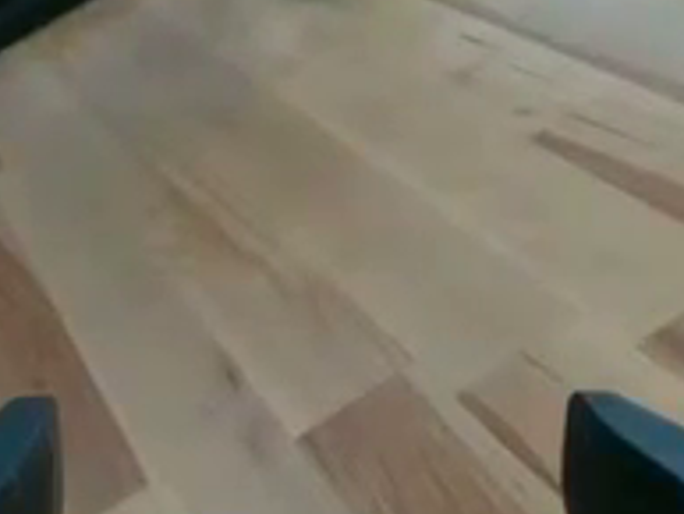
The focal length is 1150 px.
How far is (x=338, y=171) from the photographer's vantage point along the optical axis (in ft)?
1.513

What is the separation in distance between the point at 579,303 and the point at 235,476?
0.115 metres

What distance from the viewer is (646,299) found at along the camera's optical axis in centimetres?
34.4

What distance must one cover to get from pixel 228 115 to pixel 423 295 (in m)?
0.193

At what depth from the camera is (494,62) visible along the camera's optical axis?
0.487 m

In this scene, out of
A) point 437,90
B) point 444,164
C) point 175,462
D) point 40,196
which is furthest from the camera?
point 40,196

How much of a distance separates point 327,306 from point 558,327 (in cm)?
8.3

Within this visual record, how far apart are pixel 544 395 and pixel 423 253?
86 mm

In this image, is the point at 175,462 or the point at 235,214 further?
the point at 235,214

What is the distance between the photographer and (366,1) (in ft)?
1.900

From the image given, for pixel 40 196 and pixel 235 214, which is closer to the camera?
pixel 235 214

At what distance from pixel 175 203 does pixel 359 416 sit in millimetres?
176

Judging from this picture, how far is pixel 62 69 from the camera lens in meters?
0.663

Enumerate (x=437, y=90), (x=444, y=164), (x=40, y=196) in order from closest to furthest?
(x=444, y=164), (x=437, y=90), (x=40, y=196)

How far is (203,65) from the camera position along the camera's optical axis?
59.3 cm

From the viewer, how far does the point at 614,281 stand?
354 mm

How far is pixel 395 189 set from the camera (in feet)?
1.434

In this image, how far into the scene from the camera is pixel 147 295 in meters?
0.439

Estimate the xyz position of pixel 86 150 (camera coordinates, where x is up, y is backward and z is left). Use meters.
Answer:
(0.053, -0.561, 0.128)

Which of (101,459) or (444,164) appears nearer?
(101,459)

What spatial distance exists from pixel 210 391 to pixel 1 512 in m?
0.298

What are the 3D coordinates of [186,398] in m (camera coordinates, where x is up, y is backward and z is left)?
(-0.047, -0.381, 0.053)

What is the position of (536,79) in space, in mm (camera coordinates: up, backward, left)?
(70, -461, -75)
